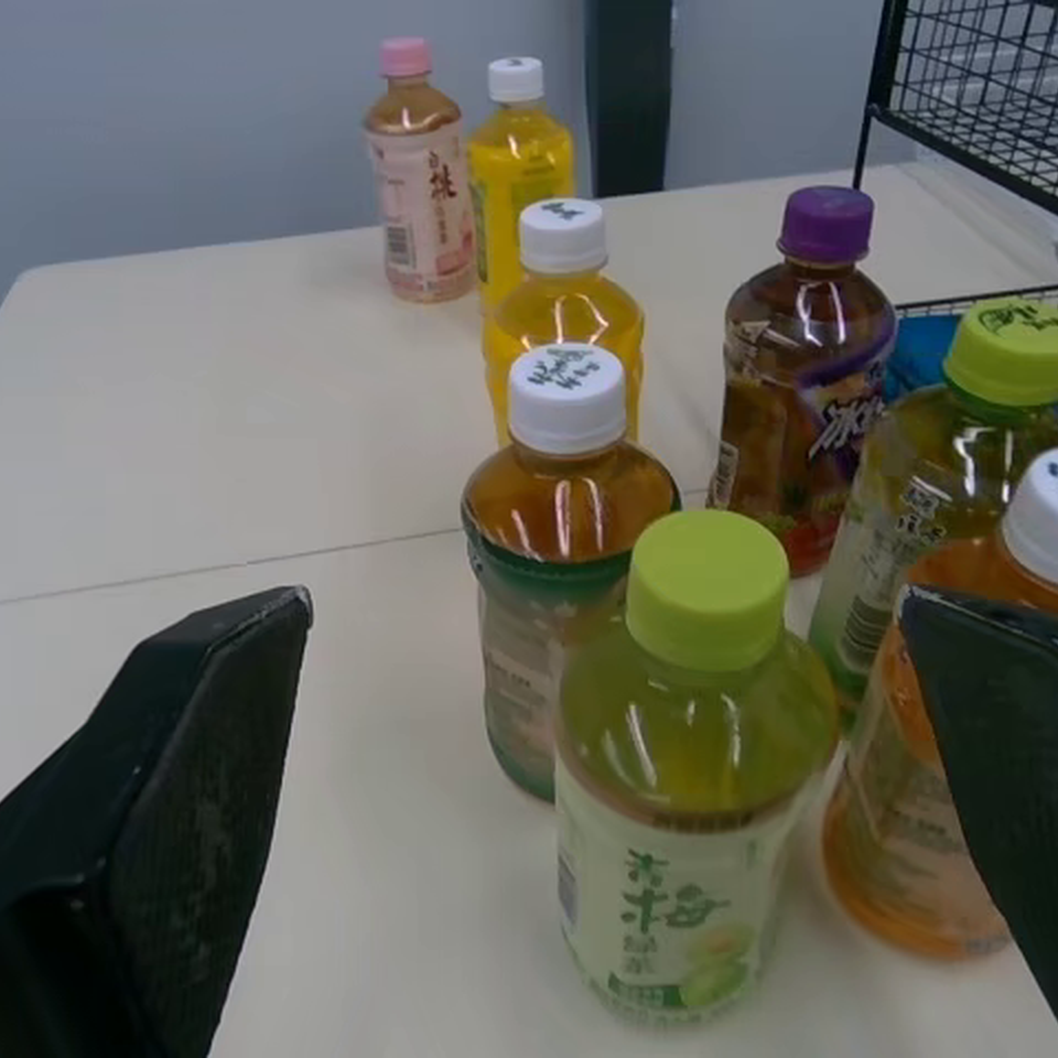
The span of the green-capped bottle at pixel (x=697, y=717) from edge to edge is six centimetres.
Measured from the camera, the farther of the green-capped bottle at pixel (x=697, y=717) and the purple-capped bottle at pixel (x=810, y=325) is the purple-capped bottle.
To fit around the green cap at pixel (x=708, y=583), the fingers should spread three centimetres.
